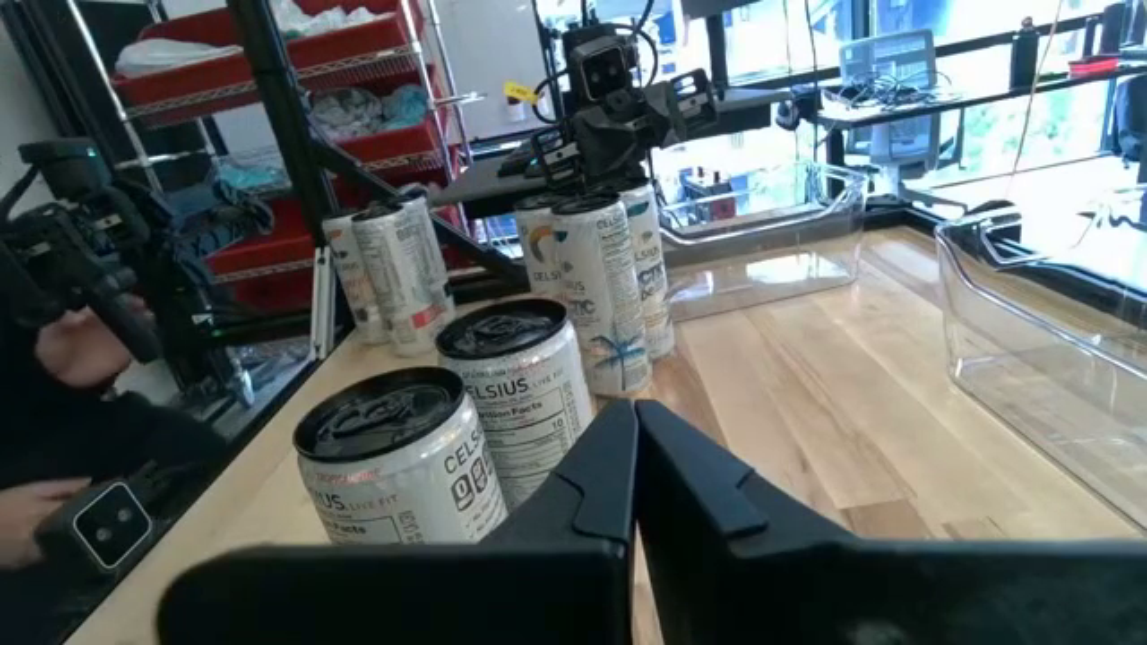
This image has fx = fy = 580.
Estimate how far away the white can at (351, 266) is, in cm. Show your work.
True size: about 14.8 cm
Opposite edges: (337, 219), (374, 342)
Size in the image = sqrt((374 - 337)^2 + (342 - 219)^2) = 128 px
Depth = focal length * true size / size in the image = 580 * 14.8 / 128 = 67.1 cm
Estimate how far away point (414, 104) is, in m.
2.054
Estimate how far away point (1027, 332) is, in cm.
38.5
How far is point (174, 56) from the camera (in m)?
1.873
